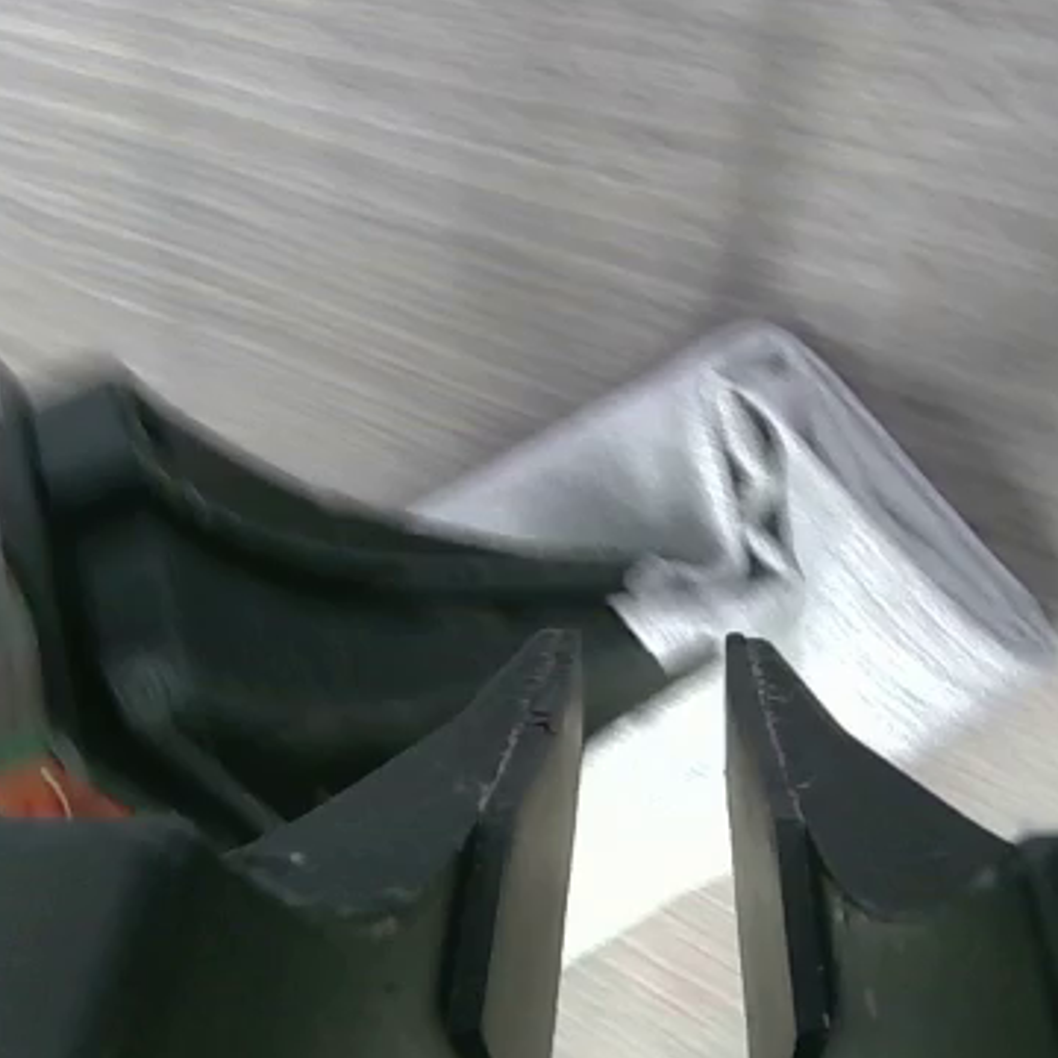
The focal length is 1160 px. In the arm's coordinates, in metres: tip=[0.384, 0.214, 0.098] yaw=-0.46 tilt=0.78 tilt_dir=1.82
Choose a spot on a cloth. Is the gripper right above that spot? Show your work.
Cloth: at (777, 521)
Going straight down, the gripper lands at: (881, 512)
Offset right in the image ≈ -0.021 m
Offset up in the image ≈ -0.006 m
Image right, in the arm's axes = (cos(yaw), sin(yaw)) = (cos(-0.46), sin(-0.46)) = (0.896, -0.444)
Image up, in the arm's axes = (-sin(yaw), cos(yaw)) = (0.444, 0.896)
Move = offset right × image right + offset up × image up = -0.021 × (0.896, -0.444) + (-0.006) × (0.444, 0.896) = (-0.021, 0.004) m
Goal = tip + move = (0.384, 0.214) + (-0.021, 0.004) = (0.363, 0.218) m
Distance to move = √((-0.021)² + 0.004²) = 0.021 m
Lined up (within 0.02 m)? 0.021 ≥ 0.02, so no
